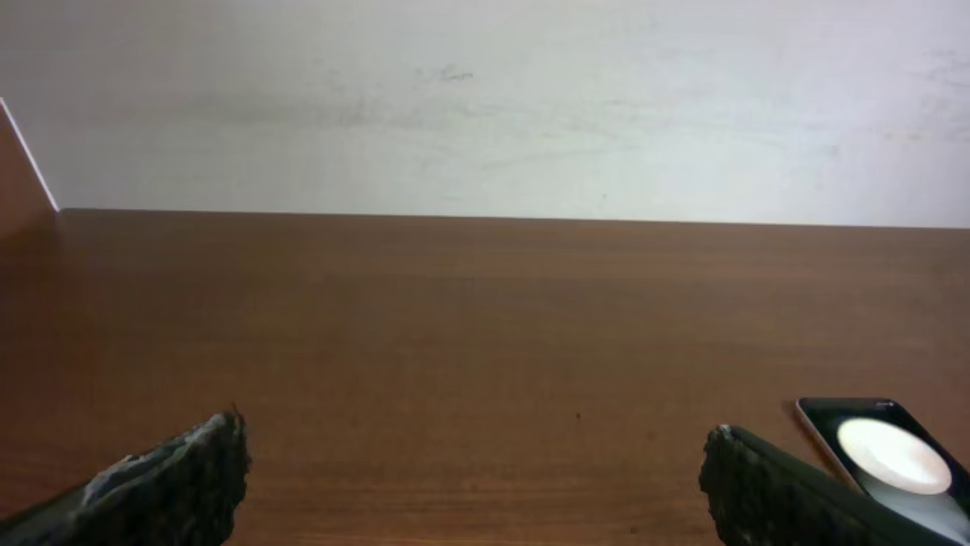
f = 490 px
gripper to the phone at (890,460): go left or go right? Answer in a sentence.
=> Relative to the end effector, the phone at (890,460) falls on the right.
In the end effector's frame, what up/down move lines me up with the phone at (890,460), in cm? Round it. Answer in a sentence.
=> For the arm to point straight at the phone at (890,460), its up/down shift in gripper coordinates is 16 centimeters down.
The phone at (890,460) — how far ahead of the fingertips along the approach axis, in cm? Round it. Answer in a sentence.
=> In the gripper's forward direction, the gap from the tips to the phone at (890,460) measures 15 centimeters.
